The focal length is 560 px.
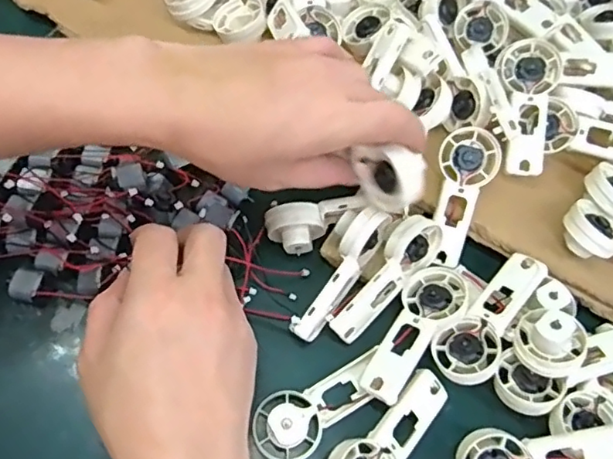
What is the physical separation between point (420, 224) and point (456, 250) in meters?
0.047

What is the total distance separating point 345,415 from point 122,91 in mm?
220

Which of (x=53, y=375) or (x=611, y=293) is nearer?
(x=53, y=375)

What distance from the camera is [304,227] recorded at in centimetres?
36.1

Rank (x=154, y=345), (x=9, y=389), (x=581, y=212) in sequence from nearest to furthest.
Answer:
(x=154, y=345)
(x=9, y=389)
(x=581, y=212)

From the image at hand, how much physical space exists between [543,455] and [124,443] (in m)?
0.222

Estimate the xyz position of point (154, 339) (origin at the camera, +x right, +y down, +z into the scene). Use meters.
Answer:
(-0.066, 0.048, 0.242)

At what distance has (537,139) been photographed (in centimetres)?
38.7

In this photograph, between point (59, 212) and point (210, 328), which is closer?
point (210, 328)

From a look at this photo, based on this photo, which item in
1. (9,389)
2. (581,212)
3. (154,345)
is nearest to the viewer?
(154,345)

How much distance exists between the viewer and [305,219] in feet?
1.175

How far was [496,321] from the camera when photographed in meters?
0.345

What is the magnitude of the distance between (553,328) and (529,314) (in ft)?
0.070

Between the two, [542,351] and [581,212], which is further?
[581,212]

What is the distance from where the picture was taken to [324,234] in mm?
383

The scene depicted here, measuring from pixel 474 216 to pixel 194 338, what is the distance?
0.221 m

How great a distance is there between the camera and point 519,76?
1.292 ft

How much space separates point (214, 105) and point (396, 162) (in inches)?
4.21

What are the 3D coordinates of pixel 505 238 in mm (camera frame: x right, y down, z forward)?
(134, 6, 382)

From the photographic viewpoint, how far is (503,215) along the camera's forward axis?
38.6 centimetres

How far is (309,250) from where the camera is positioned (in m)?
0.374

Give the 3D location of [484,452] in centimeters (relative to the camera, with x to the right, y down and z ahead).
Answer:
(10.0, 12.5, 31.7)

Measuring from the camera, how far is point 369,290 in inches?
13.77
